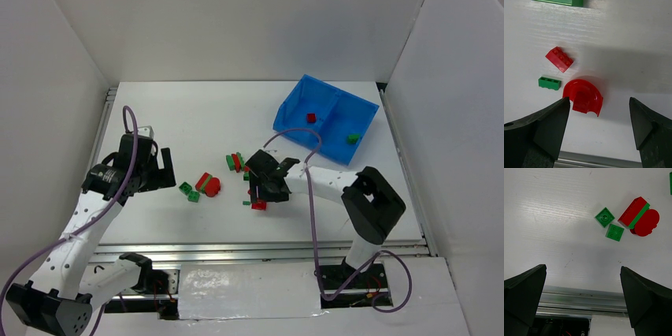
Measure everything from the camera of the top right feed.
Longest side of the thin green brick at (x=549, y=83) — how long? 1.0 inches
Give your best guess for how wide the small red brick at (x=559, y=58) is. 0.9 inches
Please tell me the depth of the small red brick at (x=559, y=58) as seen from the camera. 5.2 inches
